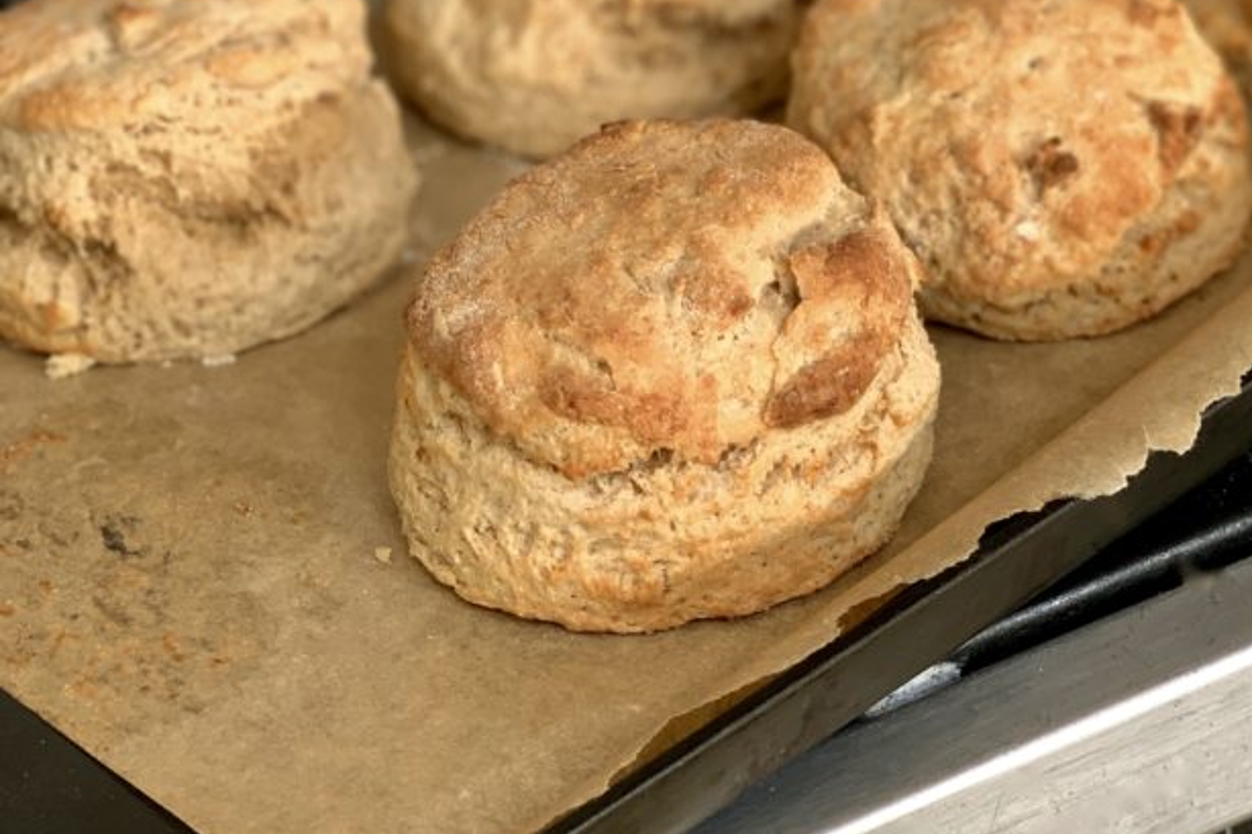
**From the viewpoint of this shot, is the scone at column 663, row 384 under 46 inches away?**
Yes

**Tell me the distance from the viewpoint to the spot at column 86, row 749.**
19.2 inches

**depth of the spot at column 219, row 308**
21.2 inches

